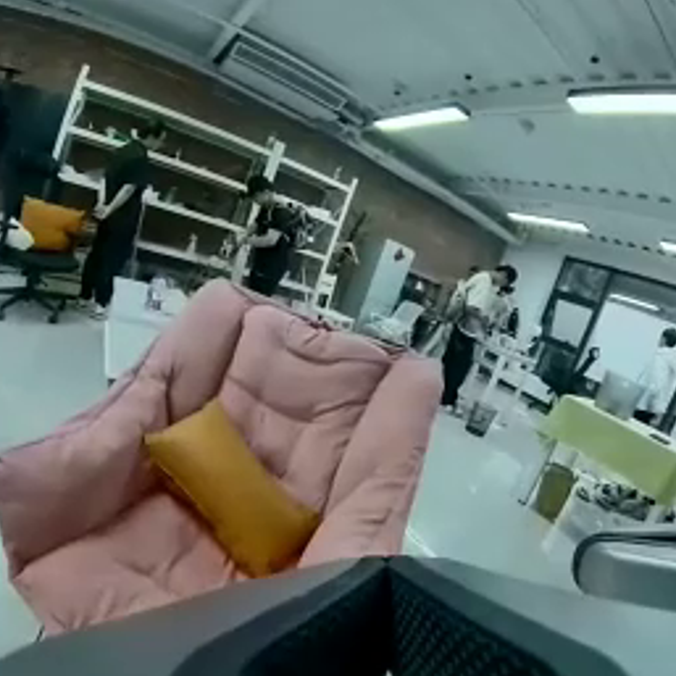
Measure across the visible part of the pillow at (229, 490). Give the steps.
Real size ≈ 16.0 cm
Opposite edges: (198, 518), (262, 462)
Size in the image = √((262 − 198)² + (518 − 462)²) = 85 px
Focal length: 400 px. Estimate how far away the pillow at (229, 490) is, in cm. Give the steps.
Depth = focal length × real size ÷ size in the image = 400 × 16.0 ÷ 85 = 75.3 cm
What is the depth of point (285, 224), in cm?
331.4
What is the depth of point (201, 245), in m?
3.895
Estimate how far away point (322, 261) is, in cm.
459.3
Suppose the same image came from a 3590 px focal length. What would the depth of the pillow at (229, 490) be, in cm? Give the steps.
Depth = focal length × real size ÷ size in the image = 3590 × 16.0 ÷ 85 = 675.8 cm
